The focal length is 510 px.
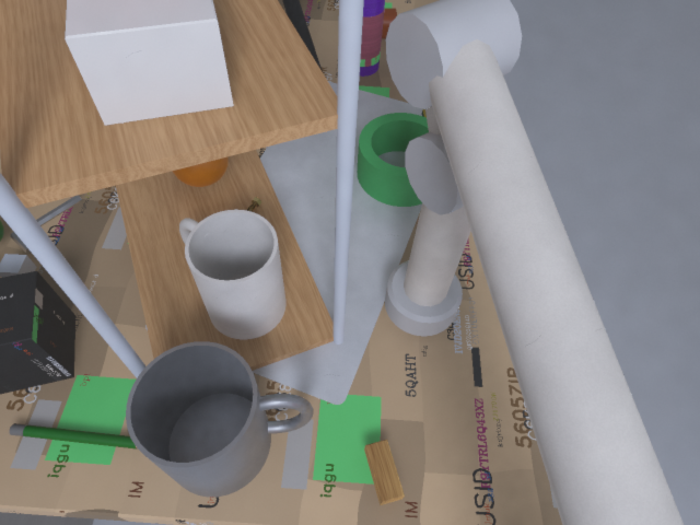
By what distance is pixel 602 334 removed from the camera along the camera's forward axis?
209 millimetres

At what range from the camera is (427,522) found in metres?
0.39

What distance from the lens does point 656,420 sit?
1.26m

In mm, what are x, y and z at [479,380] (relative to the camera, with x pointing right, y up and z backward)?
(118, -107, -461)

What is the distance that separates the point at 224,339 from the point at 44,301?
0.494ft

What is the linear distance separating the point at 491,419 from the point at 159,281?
1.104 ft

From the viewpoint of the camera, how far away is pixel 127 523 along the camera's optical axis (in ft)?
3.58

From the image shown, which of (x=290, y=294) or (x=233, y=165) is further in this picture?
(x=233, y=165)

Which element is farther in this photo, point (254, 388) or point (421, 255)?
point (421, 255)

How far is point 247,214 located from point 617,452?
1.053 feet

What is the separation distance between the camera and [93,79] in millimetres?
226

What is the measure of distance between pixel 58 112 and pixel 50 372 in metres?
0.27

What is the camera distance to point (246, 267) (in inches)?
19.40

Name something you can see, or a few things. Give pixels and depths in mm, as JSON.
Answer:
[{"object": "cube", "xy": [15, 265], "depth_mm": 488}, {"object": "mug", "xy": [206, 418], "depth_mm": 429}, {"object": "hex key", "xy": [48, 218], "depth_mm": 541}, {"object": "pen", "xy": [71, 435], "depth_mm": 412}]

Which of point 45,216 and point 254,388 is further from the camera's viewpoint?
point 45,216

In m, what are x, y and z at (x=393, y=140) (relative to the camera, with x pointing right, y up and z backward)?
(0.052, 0.146, -0.609)

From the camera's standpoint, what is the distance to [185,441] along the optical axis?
0.42m

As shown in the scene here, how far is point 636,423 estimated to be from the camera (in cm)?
19.4
